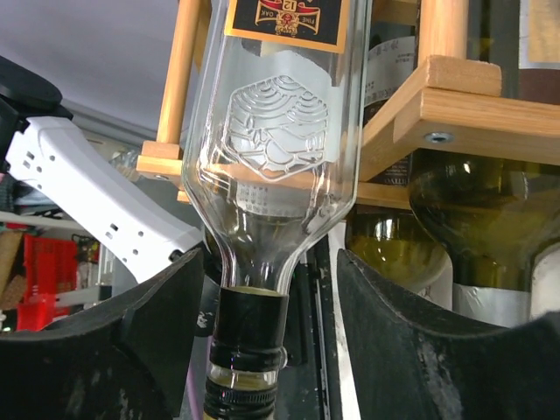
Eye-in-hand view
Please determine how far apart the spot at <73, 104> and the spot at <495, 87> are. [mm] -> 592 millimeters.
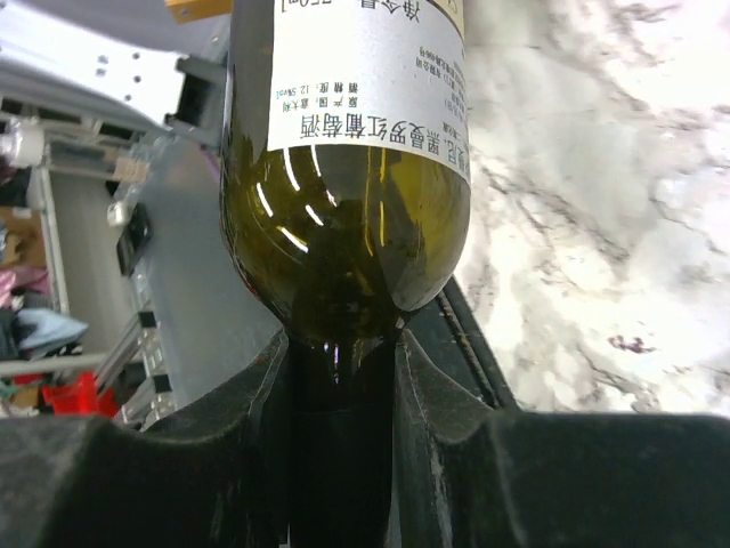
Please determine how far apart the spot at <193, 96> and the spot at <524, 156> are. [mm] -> 277 millimeters.
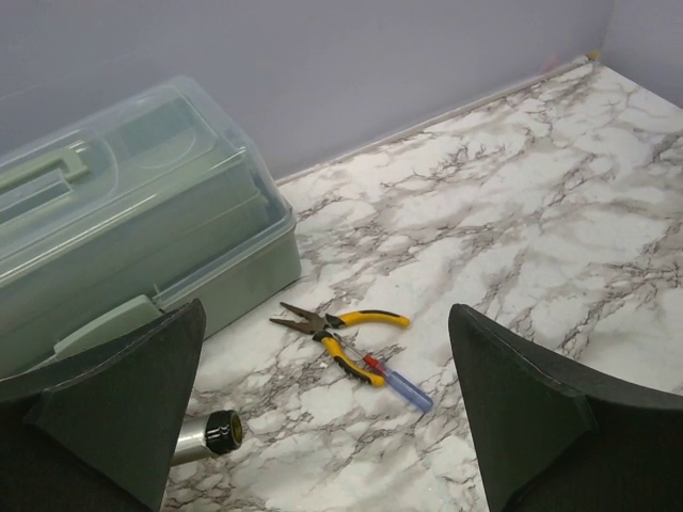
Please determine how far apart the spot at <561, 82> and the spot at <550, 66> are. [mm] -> 49 millimeters.
